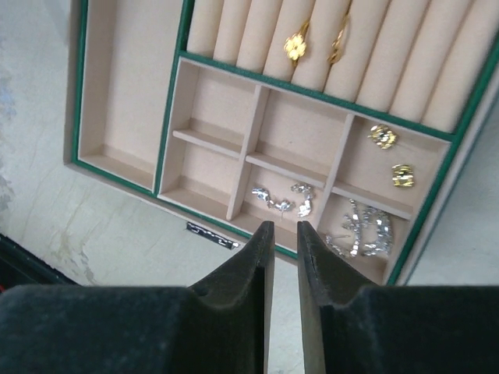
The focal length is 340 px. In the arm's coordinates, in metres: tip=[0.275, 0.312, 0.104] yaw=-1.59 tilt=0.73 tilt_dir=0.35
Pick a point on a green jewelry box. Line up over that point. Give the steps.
Green jewelry box: at (193, 134)
Going straight down, the gripper lands at: (311, 201)
Gap right in the picture ≈ -0.067 m
Gap up in the picture ≈ 0.038 m
Picture right, in the arm's axes = (cos(yaw), sin(yaw)) = (cos(-1.59), sin(-1.59)) = (-0.019, -1.000)
Picture up, in the arm's axes = (-sin(yaw), cos(yaw)) = (1.000, -0.019)
Move = gap right × picture right + gap up × picture up = -0.067 × (-0.019, -1.000) + 0.038 × (1.000, -0.019) = (0.039, 0.066) m
New position = tip + move = (0.275, 0.312) + (0.039, 0.066) = (0.314, 0.378) m
Distance to move = √(0.039² + 0.066²) = 0.077 m
Lined up before moving (within 0.02 m)? 0.077 ≥ 0.02, so no
